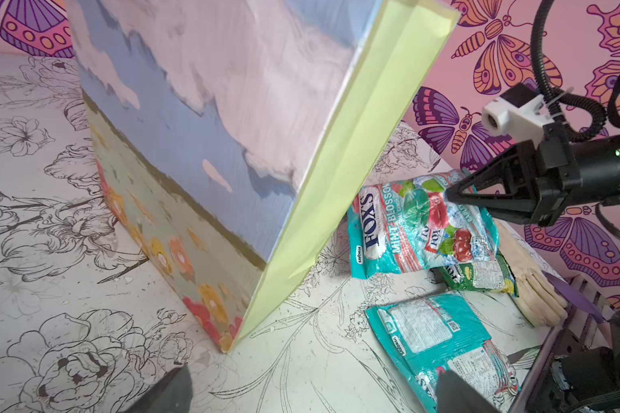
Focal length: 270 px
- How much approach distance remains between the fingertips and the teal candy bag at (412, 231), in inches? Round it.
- 9 in
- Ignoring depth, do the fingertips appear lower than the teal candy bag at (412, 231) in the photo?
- yep
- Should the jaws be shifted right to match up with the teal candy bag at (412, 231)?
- yep
